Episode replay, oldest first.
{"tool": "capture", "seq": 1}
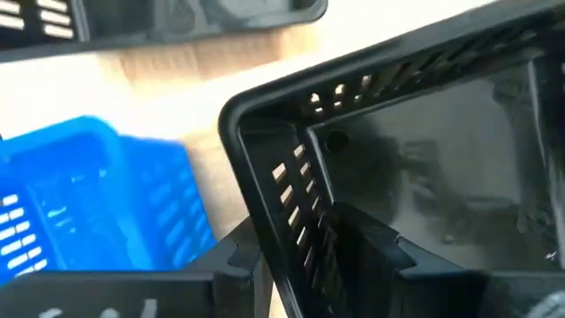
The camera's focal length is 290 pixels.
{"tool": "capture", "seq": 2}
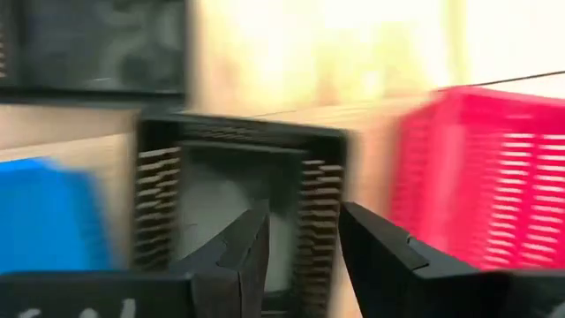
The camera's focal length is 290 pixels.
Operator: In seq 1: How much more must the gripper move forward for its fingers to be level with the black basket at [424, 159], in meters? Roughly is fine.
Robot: 0.02 m.
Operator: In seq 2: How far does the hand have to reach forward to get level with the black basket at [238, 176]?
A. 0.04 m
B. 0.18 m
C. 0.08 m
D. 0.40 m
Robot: C. 0.08 m
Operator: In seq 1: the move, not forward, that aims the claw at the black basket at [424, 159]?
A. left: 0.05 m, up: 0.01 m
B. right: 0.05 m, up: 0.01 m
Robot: B. right: 0.05 m, up: 0.01 m
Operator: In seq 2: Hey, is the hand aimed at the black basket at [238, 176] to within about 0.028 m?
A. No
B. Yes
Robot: A. No
